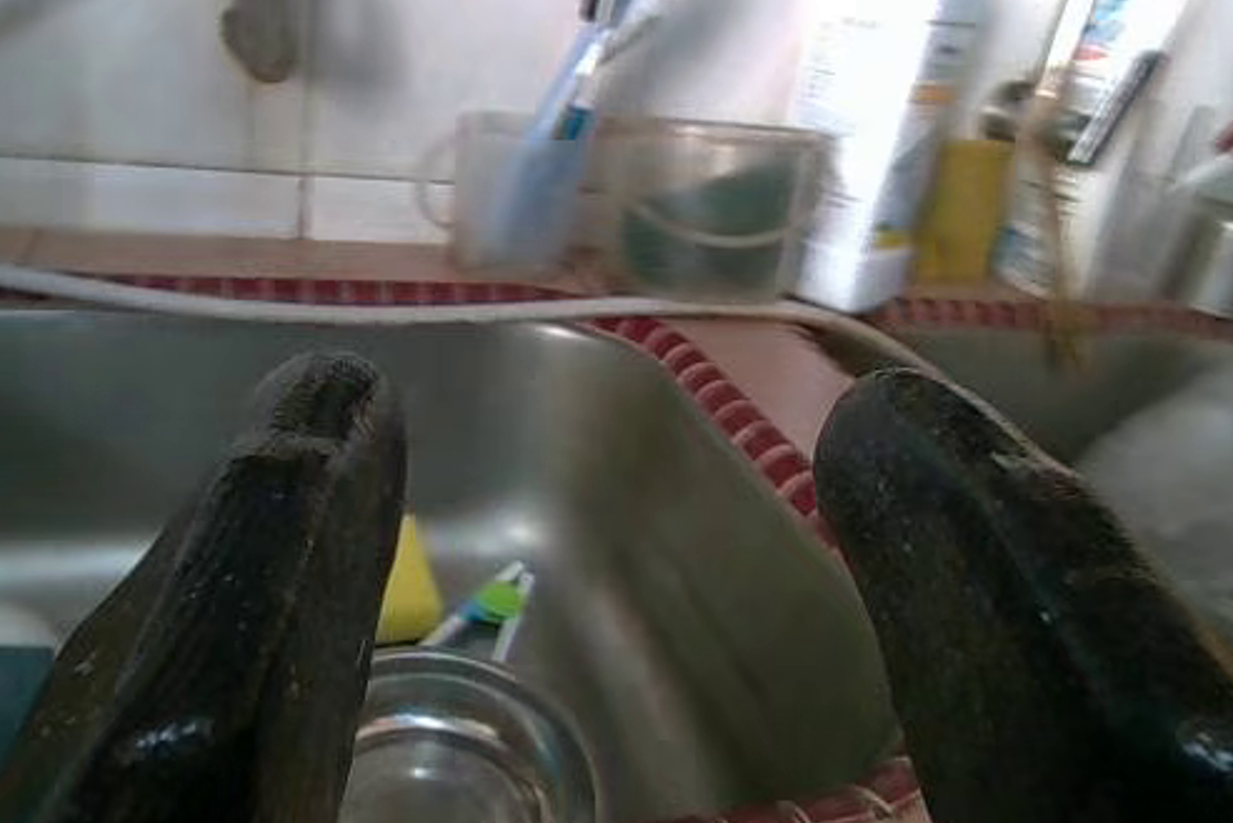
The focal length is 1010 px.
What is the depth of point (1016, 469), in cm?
7.8
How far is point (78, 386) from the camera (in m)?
0.469
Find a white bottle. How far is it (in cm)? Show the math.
Pixel: (889, 58)
Opposite edges: (802, 72), (952, 111)
Apparent size = √((952 - 802)² + (111 - 72)²) = 155 px
Real size ≈ 8.5 cm
Depth = focal length × real size / apparent size = 1010 × 8.5 / 155 = 55.4 cm
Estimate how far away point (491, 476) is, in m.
0.550
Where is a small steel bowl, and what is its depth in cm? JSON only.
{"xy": [466, 759], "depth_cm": 42.2}
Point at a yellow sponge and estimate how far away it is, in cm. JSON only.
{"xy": [411, 609], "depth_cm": 49.1}
